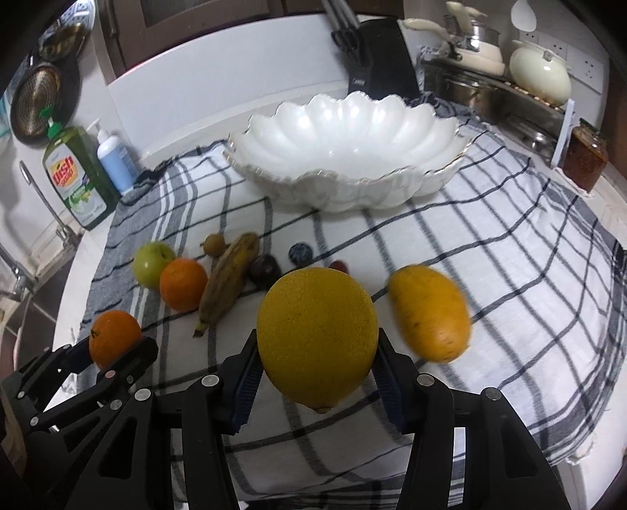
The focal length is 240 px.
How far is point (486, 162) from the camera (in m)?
0.282
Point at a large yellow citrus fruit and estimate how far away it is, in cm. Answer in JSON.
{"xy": [316, 319], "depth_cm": 8.2}
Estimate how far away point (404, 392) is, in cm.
6.7
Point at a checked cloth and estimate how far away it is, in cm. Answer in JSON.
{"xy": [512, 275], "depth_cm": 17.1}
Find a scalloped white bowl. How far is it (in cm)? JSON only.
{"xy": [356, 151], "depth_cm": 30.8}
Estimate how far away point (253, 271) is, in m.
0.189
